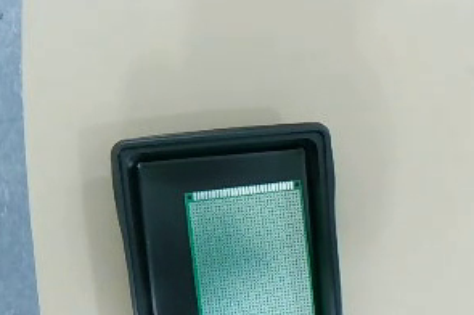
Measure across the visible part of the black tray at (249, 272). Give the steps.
Physical span ≈ 13.4 cm
Edge pixels: (130, 285), (338, 263)
Span in pixels = sqrt((338 - 130)^2 + (285 - 263)^2) = 209 px
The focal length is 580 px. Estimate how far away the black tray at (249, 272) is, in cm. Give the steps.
Distance from the camera = focal length * physical span / span in pixels = 580 * 13.4 / 209 = 37.2 cm
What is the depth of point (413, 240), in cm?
40.5
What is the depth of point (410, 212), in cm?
40.3
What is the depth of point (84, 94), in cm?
37.9
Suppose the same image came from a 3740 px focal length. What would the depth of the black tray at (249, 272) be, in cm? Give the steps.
Distance from the camera = focal length * physical span / span in pixels = 3740 * 13.4 / 209 = 239.8 cm
